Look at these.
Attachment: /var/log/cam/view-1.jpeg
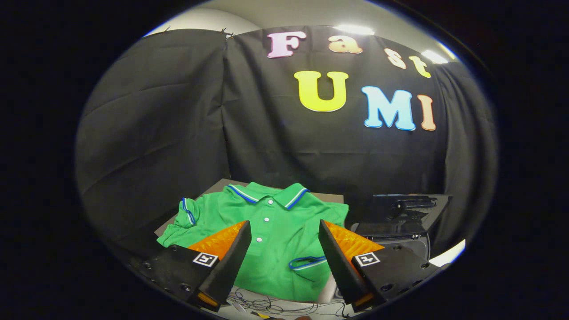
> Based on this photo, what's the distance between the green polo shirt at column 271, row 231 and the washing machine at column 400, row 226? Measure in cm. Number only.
45.4
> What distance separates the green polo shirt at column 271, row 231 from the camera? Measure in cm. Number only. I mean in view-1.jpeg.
23.3
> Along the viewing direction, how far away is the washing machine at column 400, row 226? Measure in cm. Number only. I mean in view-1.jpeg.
35.3
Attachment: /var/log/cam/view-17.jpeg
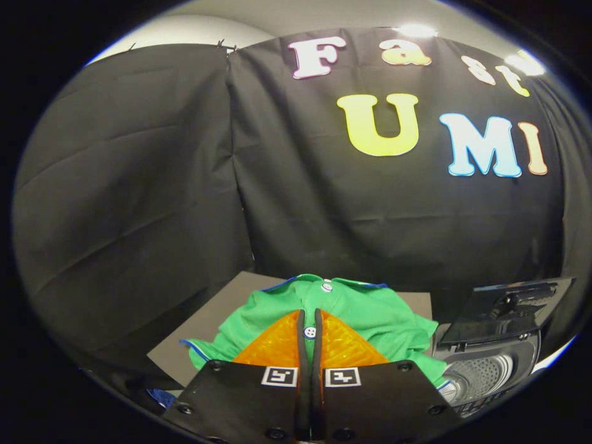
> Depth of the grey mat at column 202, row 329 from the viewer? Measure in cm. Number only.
28.5
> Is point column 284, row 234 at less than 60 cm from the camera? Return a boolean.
false
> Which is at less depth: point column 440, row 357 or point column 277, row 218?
point column 440, row 357
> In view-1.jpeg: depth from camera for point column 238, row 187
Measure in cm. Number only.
32.1
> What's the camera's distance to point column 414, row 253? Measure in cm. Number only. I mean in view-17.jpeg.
76.4
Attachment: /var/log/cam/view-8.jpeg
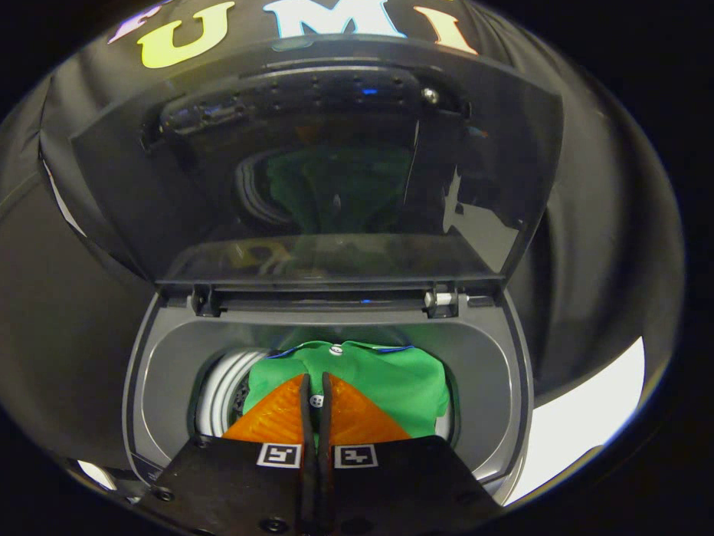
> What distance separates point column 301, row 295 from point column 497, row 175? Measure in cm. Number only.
20.2
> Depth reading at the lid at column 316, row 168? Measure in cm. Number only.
13.6
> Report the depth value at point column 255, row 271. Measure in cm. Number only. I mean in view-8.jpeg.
20.7
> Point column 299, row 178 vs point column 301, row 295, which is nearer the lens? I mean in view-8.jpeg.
point column 299, row 178
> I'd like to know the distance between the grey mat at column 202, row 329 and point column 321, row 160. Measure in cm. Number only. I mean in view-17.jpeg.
75.3
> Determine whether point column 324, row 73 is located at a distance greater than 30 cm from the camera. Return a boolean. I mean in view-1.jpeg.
true
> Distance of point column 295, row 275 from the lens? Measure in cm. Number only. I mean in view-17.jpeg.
97.5
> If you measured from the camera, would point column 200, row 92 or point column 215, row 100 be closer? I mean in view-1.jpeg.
point column 200, row 92
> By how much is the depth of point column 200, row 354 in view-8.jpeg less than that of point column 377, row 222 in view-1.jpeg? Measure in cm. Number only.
15.1
